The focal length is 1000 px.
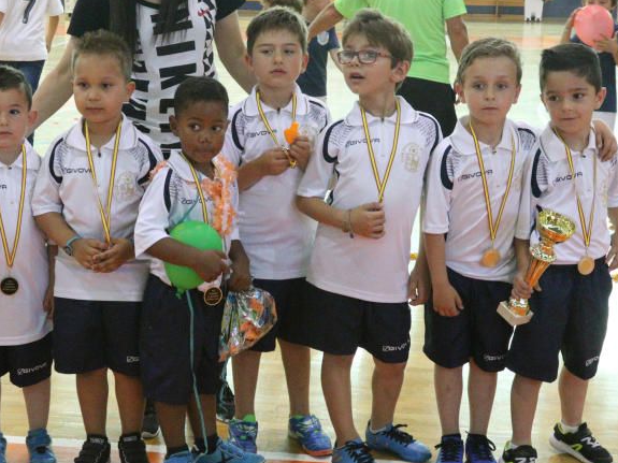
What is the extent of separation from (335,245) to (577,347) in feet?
2.85

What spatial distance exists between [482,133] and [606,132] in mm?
425

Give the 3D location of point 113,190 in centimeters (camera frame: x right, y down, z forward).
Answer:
(-61, -13, 306)

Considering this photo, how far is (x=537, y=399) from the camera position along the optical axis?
3745 millimetres

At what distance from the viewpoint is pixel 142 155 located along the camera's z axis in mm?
3115

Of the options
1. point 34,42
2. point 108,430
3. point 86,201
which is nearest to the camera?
point 86,201

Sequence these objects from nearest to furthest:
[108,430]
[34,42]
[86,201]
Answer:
[86,201]
[108,430]
[34,42]

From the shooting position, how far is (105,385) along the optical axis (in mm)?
3235

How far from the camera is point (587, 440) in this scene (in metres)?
3.53

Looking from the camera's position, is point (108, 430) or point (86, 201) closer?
point (86, 201)

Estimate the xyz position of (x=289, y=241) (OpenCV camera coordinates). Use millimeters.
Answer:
(-65, 32, 3318)

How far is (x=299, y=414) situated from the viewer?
3.55 meters

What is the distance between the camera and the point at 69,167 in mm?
3062

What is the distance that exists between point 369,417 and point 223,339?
0.89 meters

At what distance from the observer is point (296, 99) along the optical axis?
3.30m

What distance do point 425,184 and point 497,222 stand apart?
26 cm

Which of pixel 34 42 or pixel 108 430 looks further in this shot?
pixel 34 42

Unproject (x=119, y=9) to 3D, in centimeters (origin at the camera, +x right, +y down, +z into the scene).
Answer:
(-59, -70, 309)

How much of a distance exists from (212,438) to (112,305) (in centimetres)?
58

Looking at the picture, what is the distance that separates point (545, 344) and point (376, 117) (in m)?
0.91

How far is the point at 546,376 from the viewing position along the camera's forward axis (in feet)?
10.8

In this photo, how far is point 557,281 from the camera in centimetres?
328
